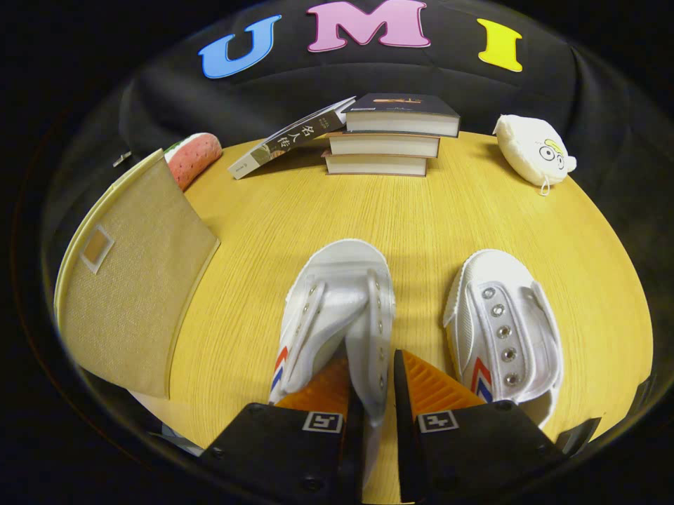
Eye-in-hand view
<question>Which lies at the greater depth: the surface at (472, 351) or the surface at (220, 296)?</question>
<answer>the surface at (220, 296)</answer>
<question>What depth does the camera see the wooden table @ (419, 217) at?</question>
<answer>approx. 27.2 centimeters</answer>
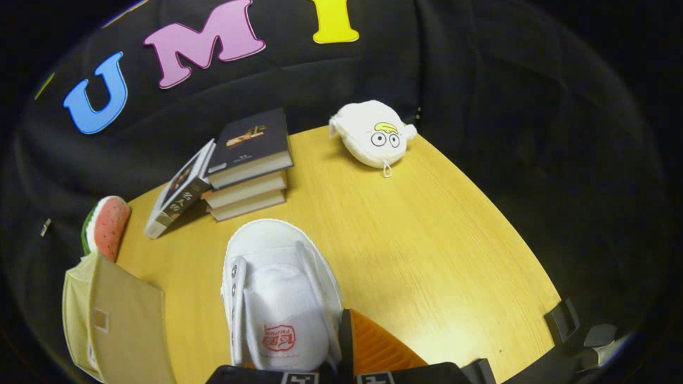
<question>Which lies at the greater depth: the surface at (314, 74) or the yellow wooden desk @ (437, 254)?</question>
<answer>the surface at (314, 74)</answer>
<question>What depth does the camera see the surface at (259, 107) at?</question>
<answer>approx. 67.6 centimeters</answer>
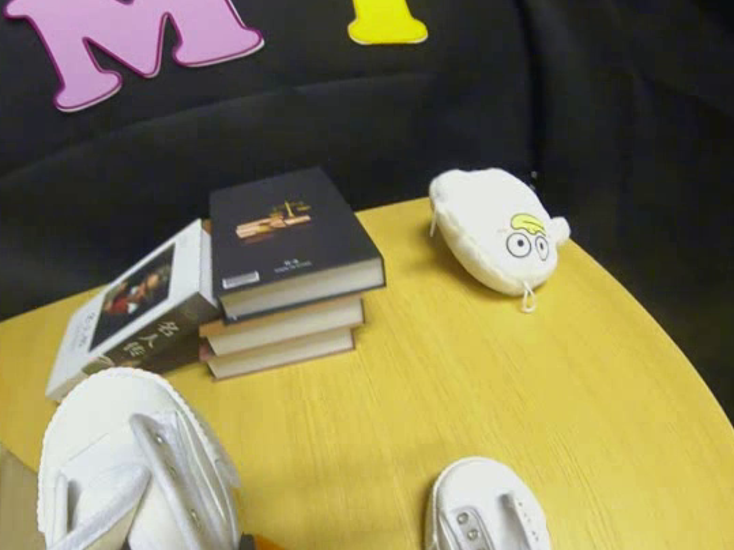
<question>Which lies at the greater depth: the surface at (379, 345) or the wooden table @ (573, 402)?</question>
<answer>the surface at (379, 345)</answer>
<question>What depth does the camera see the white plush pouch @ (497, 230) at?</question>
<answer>approx. 50.6 centimeters</answer>
